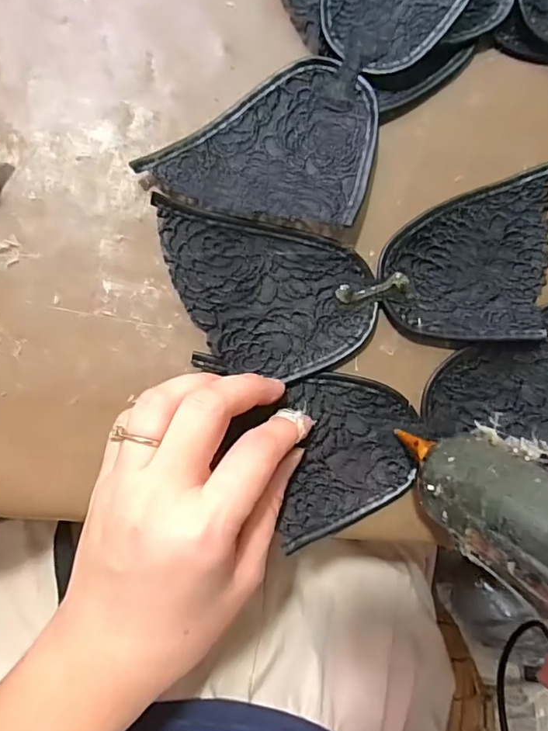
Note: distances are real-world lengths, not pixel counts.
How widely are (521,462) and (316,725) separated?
0.241 metres

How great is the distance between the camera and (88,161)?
252 millimetres

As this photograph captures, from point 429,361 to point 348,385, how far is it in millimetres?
46

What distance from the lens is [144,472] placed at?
0.205 m

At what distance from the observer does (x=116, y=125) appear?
0.254 metres

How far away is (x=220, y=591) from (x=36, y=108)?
0.236 metres

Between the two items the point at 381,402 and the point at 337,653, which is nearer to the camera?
the point at 381,402

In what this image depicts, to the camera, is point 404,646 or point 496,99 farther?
point 404,646

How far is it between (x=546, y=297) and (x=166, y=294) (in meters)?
0.208

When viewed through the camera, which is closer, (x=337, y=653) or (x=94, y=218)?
(x=94, y=218)

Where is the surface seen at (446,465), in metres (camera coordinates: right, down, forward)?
(0.075, 0.043, 0.221)

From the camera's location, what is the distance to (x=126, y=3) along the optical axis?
0.834ft

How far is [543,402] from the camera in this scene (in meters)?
0.274

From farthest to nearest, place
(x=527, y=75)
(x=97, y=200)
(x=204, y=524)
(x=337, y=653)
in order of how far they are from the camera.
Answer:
(x=337, y=653), (x=527, y=75), (x=97, y=200), (x=204, y=524)

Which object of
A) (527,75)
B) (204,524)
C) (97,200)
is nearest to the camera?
(204,524)

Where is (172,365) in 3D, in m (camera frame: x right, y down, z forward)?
(-0.050, 0.000, 0.258)

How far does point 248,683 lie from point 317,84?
1.200ft

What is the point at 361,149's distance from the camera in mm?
258

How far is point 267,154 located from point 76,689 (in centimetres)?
25.0

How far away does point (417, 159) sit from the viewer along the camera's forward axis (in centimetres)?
27.4

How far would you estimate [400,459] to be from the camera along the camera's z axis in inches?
10.47

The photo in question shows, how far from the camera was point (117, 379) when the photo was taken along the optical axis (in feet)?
0.838

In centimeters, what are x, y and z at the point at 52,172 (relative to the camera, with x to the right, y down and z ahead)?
(-10.7, -9.4, 25.1)
